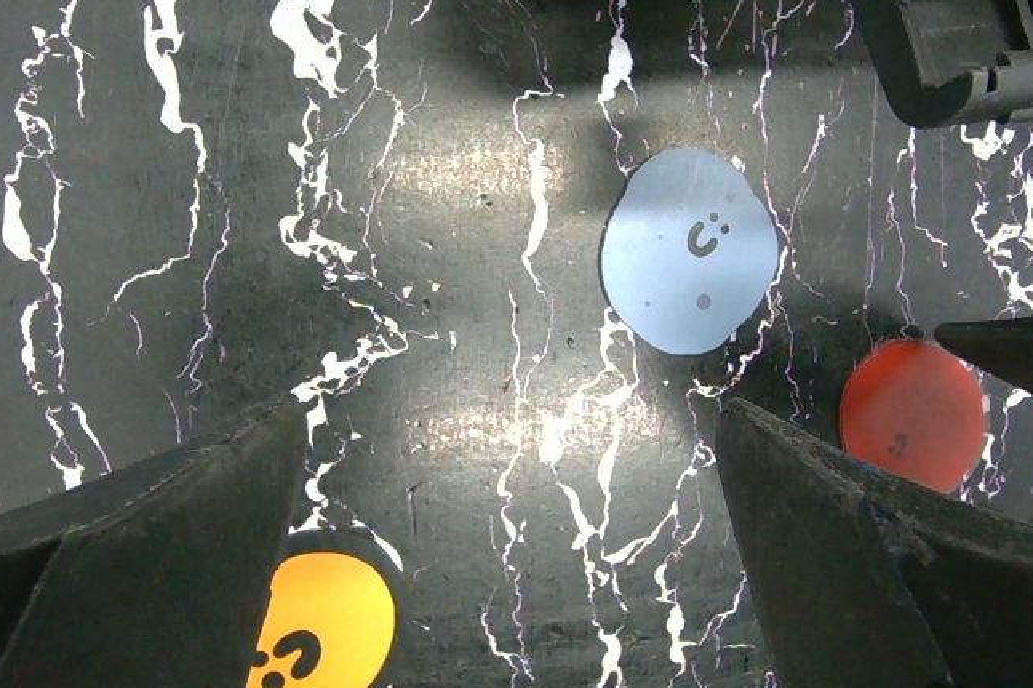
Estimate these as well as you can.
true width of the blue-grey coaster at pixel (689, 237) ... 8 cm
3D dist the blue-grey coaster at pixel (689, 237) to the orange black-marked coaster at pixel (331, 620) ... 23 cm
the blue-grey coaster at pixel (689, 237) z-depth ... 30 cm
